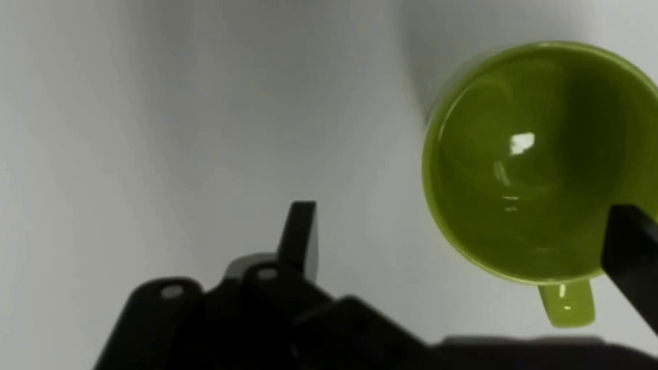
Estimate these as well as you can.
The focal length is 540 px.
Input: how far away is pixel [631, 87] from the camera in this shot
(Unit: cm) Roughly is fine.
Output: 18 cm.
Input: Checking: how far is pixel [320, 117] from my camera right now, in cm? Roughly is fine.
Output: 28 cm.
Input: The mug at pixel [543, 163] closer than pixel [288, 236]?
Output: Nope.
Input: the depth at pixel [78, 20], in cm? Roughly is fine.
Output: 30 cm.
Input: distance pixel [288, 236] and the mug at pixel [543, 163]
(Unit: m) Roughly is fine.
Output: 0.18 m.
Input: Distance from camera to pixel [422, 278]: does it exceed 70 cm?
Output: Nope.
